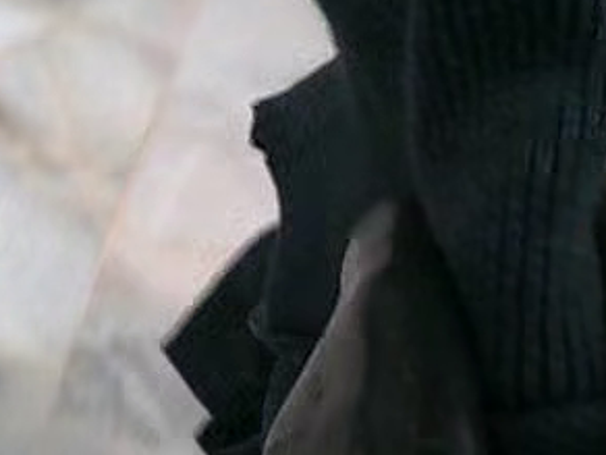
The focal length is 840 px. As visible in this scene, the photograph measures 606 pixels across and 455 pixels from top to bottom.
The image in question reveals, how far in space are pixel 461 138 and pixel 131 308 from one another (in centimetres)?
84.0

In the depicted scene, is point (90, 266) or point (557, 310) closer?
point (557, 310)

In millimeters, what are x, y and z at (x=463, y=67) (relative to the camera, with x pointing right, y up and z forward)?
(13, 12, 64)

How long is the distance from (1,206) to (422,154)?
0.899m

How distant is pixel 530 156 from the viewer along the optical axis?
6.0 centimetres

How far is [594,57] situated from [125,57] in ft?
3.213

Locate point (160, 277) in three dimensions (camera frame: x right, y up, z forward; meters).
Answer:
(-0.147, -0.053, 0.897)

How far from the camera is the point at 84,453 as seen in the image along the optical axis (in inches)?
31.87

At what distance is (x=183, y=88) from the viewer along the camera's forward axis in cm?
98.9

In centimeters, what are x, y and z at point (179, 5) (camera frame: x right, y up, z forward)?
(-14.5, 26.7, 103.3)

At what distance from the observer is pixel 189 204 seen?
936 millimetres

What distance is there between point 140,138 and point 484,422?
3.051 feet

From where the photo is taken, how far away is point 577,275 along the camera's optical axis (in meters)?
0.060

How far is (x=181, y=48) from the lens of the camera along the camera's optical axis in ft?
3.309

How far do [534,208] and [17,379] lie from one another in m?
0.837

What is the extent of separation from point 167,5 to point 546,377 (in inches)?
40.44

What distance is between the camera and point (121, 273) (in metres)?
0.892

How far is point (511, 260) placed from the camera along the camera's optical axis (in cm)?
6.0

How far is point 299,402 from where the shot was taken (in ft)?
0.201
